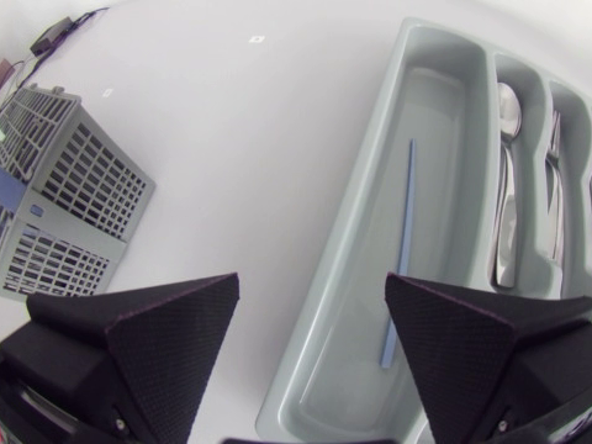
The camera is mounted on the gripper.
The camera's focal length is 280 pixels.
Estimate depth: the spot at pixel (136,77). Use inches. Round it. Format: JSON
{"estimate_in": 12}

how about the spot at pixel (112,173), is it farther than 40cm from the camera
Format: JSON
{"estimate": false}

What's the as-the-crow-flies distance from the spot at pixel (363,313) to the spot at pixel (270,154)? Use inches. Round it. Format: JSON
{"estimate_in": 6}

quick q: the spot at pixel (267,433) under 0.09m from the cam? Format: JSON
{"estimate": false}

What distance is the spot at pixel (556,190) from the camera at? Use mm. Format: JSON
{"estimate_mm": 171}

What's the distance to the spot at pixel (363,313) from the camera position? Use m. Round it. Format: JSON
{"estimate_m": 0.17}

